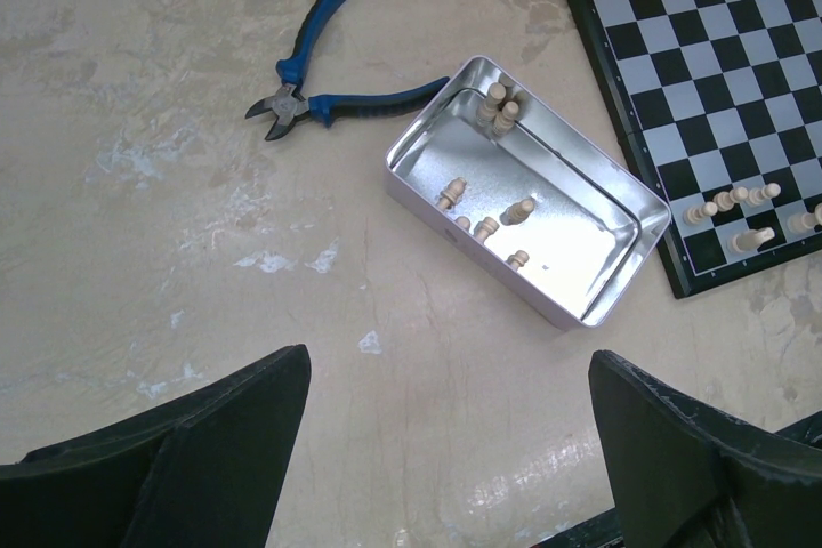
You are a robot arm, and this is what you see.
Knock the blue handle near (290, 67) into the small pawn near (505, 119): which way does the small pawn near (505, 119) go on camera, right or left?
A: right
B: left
A
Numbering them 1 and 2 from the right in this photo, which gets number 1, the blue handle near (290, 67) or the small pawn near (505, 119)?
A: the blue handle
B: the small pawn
B
